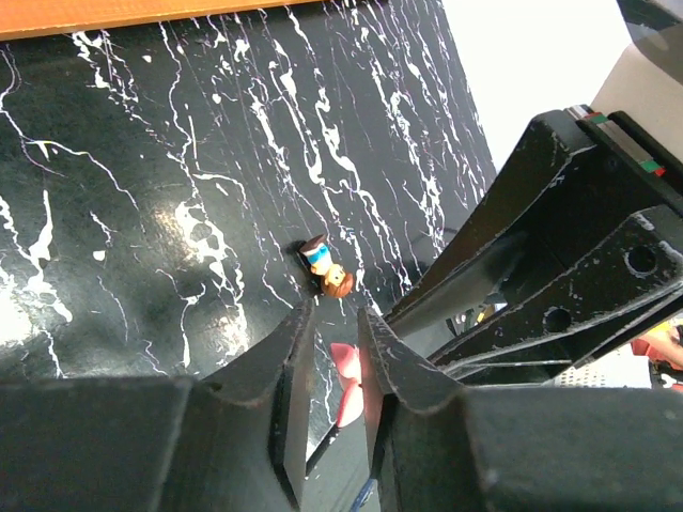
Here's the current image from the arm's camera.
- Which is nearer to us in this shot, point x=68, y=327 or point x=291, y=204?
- point x=68, y=327
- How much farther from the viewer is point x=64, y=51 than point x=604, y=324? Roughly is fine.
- 74 millimeters
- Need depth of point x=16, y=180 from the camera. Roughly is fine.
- 194 millimeters
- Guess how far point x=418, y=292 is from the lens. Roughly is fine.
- 173 millimeters
